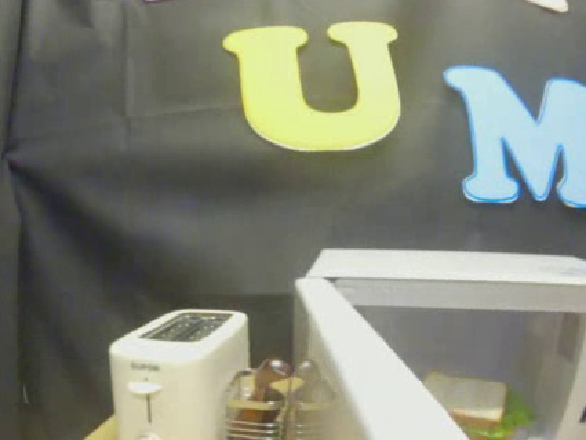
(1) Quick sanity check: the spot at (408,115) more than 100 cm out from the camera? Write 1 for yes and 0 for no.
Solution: 0
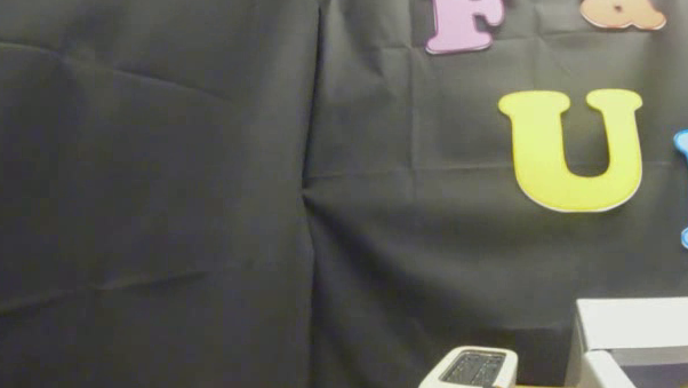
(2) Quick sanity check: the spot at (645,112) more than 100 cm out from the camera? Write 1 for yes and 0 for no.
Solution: 0
